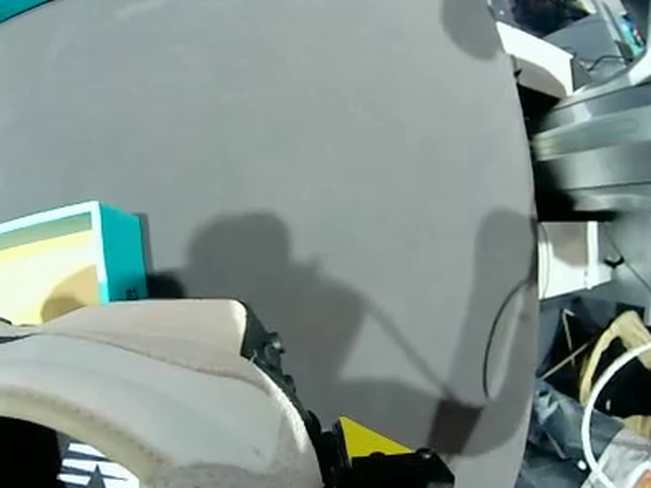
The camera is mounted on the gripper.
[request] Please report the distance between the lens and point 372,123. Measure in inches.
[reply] It's 18.2 inches away.
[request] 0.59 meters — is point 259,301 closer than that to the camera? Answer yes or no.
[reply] Yes.
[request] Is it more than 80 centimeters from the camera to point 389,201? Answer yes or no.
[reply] No.
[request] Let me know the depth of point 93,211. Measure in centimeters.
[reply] Point 93,211 sits about 24.5 centimeters away.
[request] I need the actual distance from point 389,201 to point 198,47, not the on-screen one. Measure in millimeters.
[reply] About 337 millimeters, straight-line.
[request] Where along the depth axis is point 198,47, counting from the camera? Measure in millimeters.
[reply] Roughly 399 millimeters from the viewpoint.
